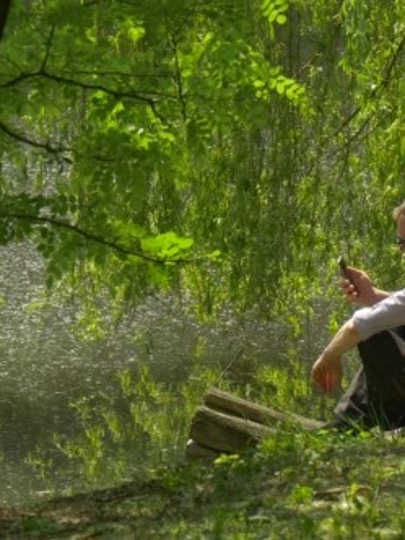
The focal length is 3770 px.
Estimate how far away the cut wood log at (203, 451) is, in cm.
1239.1
